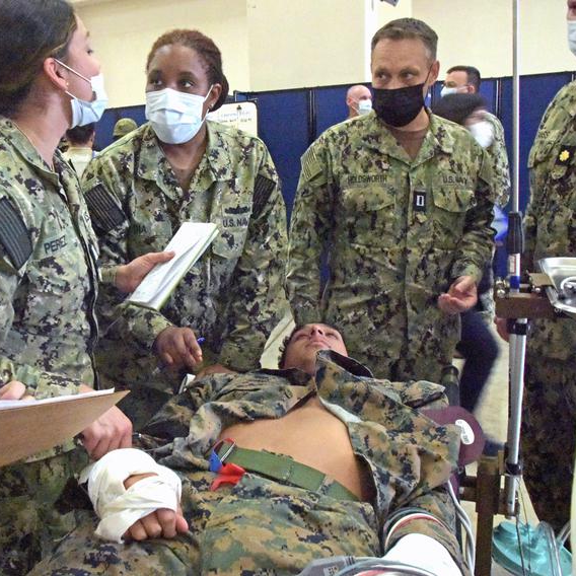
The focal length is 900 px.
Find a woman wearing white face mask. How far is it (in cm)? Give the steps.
Position in the image: (173, 198)
Opposite edges: (152, 414), (189, 30)
Apparent size = √((189 − 152)² + (414 − 30)²) = 386 px
Real size ≈ 71.3 cm
Distance = focal length × real size ÷ apparent size = 900 × 71.3 ÷ 386 = 166.2 cm
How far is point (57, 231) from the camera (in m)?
1.237
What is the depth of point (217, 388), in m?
1.601
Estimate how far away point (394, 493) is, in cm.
130.8
